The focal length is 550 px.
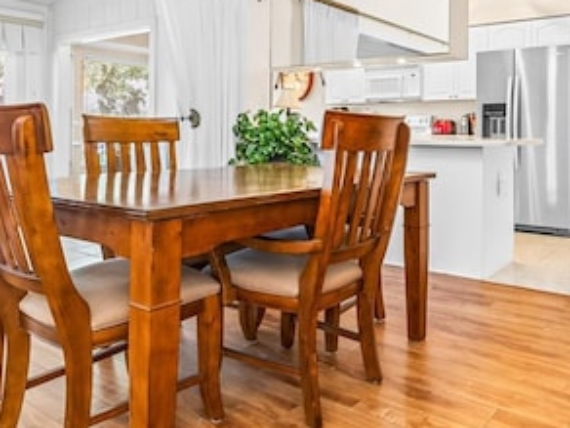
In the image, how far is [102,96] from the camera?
20.9 feet

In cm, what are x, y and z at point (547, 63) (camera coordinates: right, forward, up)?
(246, 473, 140)

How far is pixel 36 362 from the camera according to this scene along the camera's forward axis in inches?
98.3

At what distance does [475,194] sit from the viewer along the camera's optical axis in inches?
138

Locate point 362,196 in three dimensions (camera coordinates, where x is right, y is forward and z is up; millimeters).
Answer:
(264, 1818, 64)

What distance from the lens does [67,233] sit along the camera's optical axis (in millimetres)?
1698

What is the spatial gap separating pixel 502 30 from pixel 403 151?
4.00 metres

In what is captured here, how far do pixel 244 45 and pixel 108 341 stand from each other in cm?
307

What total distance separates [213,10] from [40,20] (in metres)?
3.25

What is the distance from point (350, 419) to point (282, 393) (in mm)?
303

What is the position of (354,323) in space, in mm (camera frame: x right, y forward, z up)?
(360, 2803, -528)

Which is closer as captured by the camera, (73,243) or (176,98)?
(176,98)

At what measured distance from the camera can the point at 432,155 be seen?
3.70 meters

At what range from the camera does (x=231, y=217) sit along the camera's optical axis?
5.29 feet

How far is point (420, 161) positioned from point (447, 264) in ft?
2.41

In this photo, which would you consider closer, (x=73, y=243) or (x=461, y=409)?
(x=461, y=409)

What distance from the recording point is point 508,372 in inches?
85.6

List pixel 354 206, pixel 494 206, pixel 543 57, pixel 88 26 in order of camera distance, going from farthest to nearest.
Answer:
pixel 88 26 → pixel 543 57 → pixel 494 206 → pixel 354 206

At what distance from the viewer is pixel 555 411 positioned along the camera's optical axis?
1.87 metres

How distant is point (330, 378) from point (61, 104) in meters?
5.15

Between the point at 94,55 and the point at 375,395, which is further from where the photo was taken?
the point at 94,55

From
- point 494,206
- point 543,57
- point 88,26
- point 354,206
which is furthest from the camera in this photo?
point 88,26

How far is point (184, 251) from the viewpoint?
4.86 feet
